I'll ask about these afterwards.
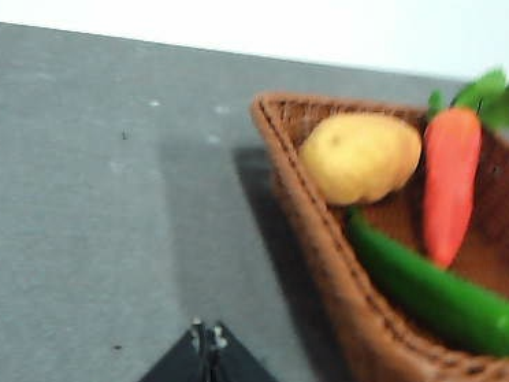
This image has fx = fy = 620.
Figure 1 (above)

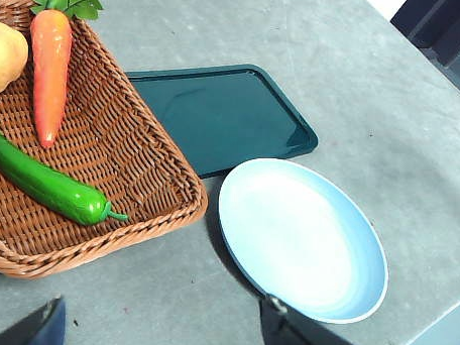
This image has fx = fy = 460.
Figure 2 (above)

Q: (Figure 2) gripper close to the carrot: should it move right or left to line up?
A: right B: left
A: B: left
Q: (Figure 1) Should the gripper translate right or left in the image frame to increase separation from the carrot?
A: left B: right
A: A: left
